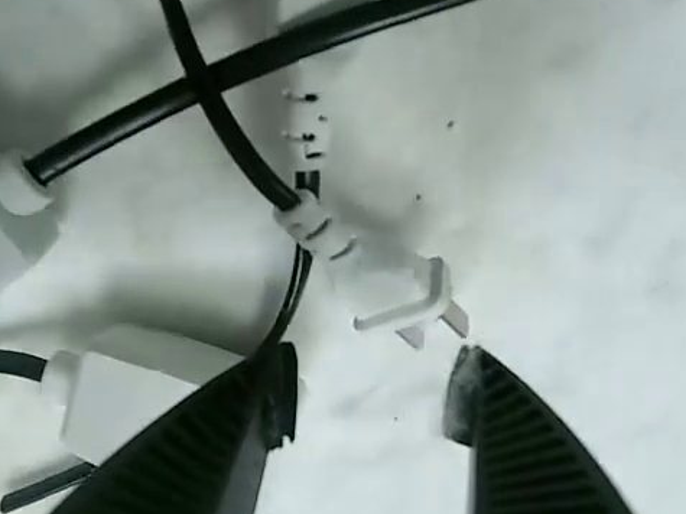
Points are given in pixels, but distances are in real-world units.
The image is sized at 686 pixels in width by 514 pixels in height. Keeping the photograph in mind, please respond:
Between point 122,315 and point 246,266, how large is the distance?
31 millimetres

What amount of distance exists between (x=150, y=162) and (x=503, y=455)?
90 mm

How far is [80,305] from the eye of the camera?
146mm

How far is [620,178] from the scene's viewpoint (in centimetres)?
14.6

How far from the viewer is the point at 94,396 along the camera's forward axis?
13.3 cm

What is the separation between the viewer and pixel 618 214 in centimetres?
14.9

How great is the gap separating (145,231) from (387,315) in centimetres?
5.5

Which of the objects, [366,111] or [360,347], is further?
[360,347]

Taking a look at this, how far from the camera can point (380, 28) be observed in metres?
0.12

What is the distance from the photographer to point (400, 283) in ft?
0.43

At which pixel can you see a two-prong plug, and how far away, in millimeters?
(373, 283), 131 millimeters

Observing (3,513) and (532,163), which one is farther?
(3,513)

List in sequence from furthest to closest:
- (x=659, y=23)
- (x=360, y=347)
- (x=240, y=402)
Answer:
(x=360, y=347) → (x=659, y=23) → (x=240, y=402)

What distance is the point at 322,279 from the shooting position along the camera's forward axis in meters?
0.15

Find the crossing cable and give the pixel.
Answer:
[119,129]

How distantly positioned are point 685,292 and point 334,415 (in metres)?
0.09

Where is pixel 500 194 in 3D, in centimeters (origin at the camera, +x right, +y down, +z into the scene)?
(3.5, -1.4, 14.5)

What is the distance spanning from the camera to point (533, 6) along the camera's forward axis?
0.430 ft

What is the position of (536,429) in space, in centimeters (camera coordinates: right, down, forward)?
(3.1, 2.7, 10.3)
